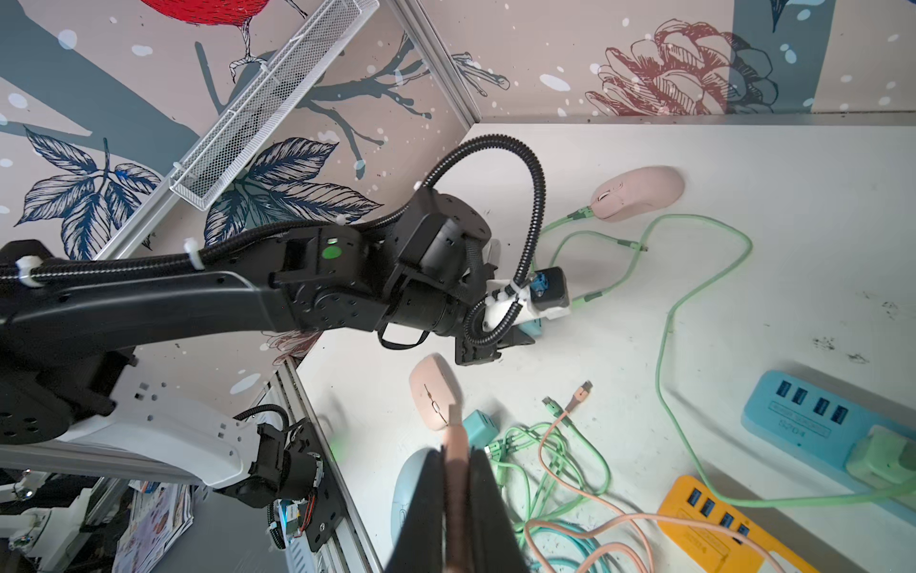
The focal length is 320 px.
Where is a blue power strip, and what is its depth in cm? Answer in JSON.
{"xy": [804, 412], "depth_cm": 25.0}
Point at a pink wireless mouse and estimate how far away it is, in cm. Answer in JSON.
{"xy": [636, 193], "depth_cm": 42.3}
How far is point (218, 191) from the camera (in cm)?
50.9
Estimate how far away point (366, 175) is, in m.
0.75
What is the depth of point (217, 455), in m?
0.38
